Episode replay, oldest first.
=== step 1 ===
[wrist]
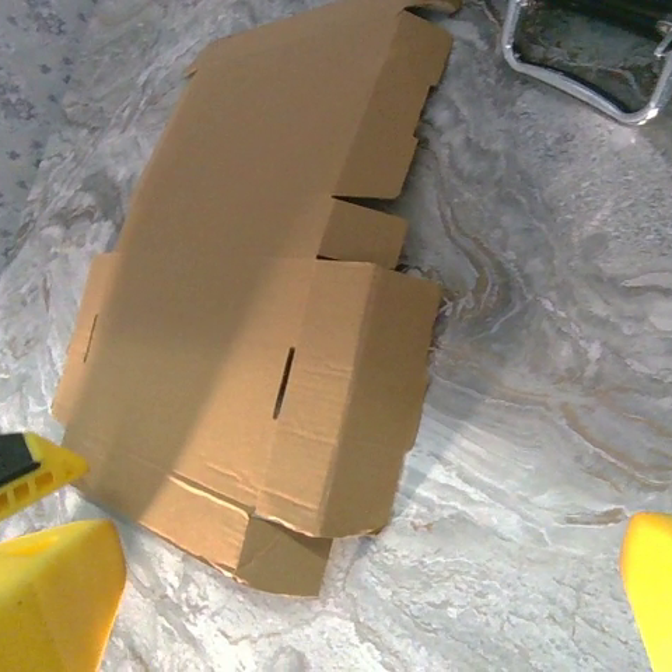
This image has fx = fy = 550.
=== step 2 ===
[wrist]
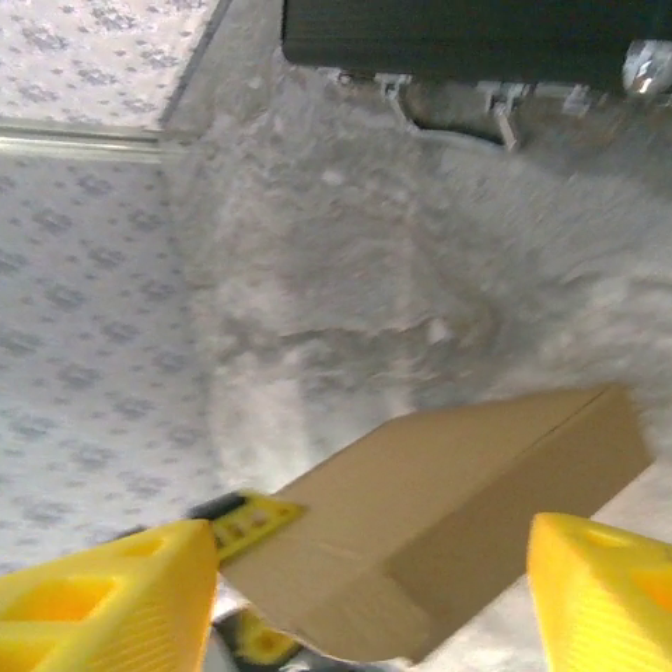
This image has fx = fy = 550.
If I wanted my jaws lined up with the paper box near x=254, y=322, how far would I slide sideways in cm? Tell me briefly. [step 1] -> Something like 6.5cm left.
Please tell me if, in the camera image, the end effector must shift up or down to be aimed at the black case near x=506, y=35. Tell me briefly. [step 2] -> Up, toward the black case near x=506, y=35.
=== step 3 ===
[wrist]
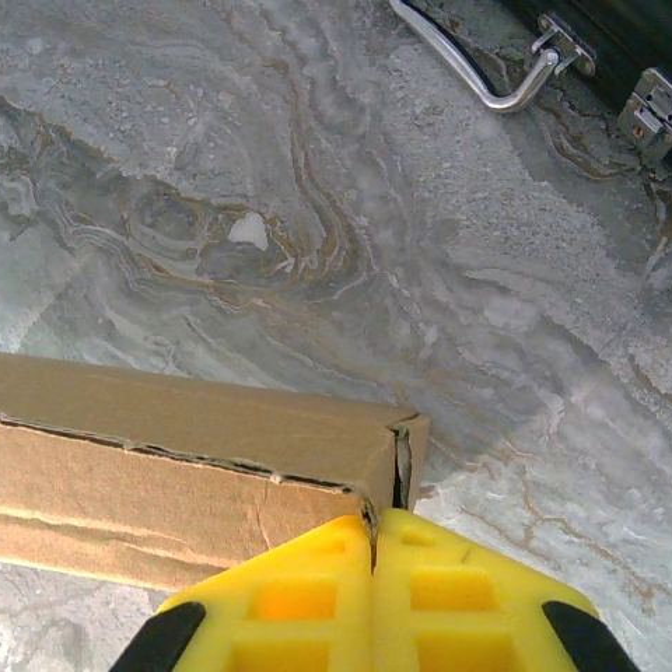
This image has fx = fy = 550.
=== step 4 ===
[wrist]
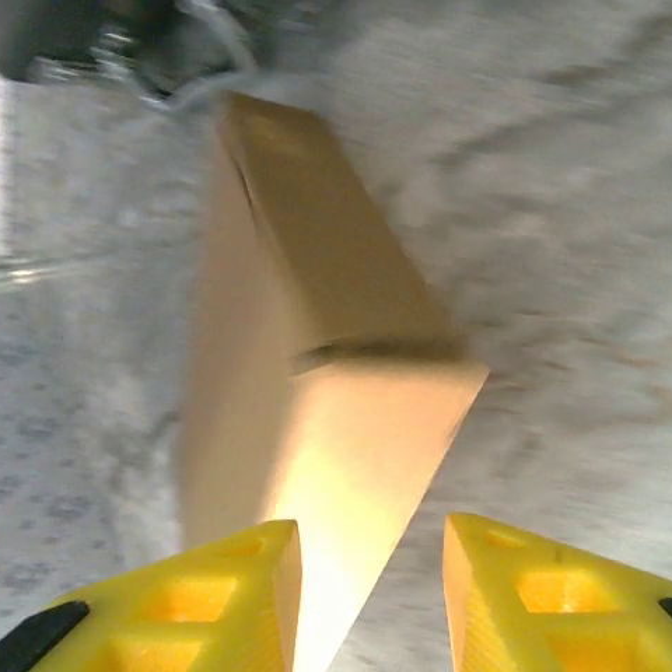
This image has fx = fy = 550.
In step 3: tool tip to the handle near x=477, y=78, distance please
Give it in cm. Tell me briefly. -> Close to 23.6cm.
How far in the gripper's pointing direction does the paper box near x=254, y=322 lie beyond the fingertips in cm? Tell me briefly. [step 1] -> About 21.9cm, forward only.
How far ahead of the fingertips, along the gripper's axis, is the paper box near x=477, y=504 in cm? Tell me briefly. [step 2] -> 9.4cm or so.
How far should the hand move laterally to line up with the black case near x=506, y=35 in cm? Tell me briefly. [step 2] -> Close to 6.2cm right.
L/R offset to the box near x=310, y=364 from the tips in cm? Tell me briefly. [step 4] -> 1.4cm left or so.
